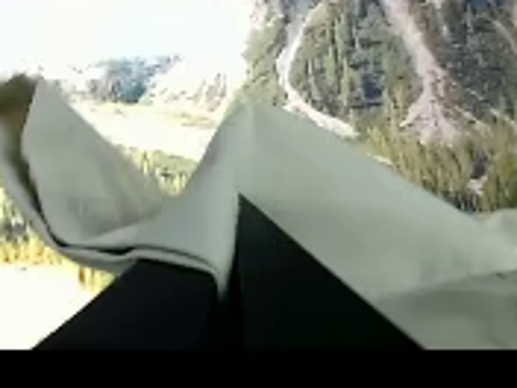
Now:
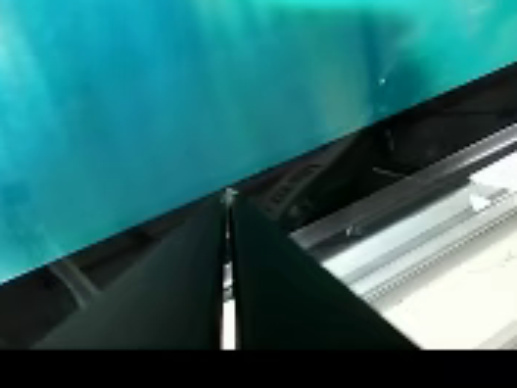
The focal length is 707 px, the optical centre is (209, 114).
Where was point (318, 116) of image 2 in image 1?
out of view
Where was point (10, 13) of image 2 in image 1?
out of view
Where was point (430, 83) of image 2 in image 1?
out of view
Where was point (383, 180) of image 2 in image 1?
out of view
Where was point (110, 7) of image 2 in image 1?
out of view
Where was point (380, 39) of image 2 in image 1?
out of view
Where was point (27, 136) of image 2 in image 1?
out of view
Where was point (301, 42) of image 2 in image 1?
out of view
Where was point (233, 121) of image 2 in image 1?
out of view
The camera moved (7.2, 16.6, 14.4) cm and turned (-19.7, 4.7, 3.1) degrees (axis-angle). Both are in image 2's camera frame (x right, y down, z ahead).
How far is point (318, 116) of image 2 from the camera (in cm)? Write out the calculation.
In image 1: out of view, so can't triangulate
Depth ≈ 39.0 cm
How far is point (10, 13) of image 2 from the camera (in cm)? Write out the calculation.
In image 1: out of view, so can't triangulate
Depth ≈ 30.4 cm
